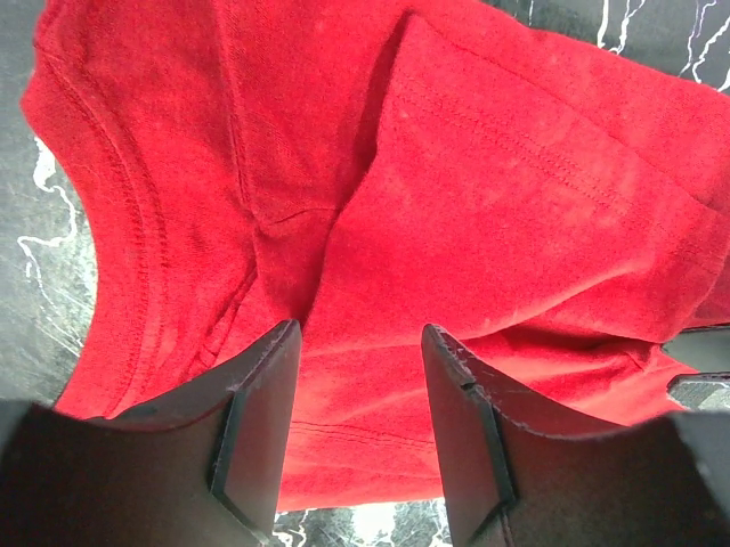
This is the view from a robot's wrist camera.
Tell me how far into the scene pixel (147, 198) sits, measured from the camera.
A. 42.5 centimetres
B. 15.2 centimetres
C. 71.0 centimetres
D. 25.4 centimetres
B
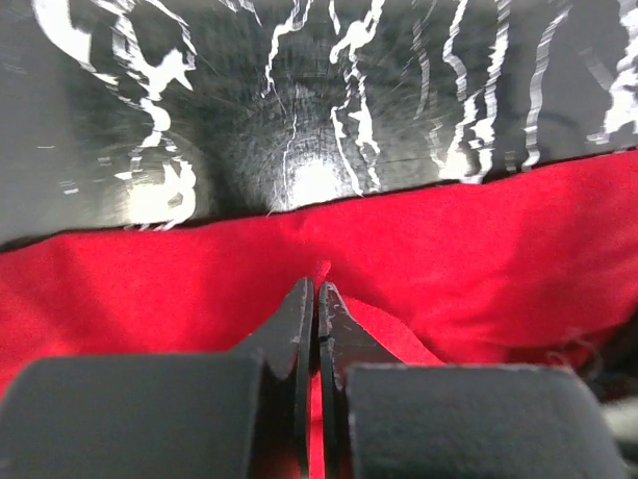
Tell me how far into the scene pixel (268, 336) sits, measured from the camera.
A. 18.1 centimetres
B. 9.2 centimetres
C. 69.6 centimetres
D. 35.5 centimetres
B
